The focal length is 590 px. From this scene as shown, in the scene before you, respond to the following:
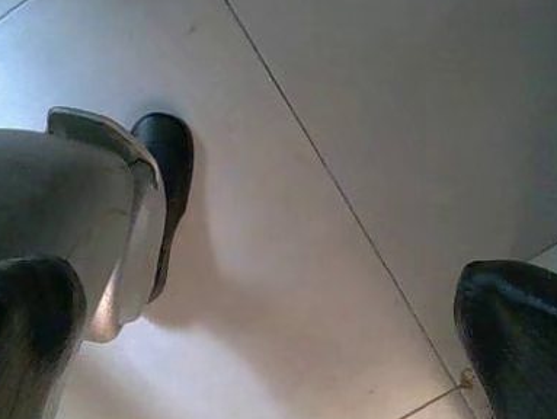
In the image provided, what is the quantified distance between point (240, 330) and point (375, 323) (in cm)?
15.1

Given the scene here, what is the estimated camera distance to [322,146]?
2.016 feet

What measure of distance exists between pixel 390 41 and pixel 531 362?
1.824ft

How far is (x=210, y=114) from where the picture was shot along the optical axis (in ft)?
1.954

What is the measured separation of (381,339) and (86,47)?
0.440 meters

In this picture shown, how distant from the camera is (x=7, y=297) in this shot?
0.075 metres

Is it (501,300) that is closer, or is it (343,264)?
(501,300)

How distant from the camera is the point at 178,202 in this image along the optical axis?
0.598m

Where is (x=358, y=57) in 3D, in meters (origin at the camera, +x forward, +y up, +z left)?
(0.597, 0.149, -0.078)

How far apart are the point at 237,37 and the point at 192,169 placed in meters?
0.138

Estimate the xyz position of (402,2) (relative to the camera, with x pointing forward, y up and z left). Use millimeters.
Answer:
(592, 201, -119)

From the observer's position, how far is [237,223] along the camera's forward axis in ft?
2.041

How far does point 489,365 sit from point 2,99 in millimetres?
588

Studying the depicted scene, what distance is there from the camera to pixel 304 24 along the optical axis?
1.923 feet

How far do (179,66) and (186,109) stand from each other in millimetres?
43

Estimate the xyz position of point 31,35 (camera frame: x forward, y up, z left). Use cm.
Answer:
(56.6, 16.9, 24.0)

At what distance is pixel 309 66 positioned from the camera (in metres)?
0.595

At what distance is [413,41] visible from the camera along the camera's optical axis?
0.603 meters

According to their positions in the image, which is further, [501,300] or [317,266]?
[317,266]

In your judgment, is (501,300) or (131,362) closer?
(501,300)

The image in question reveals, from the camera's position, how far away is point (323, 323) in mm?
655
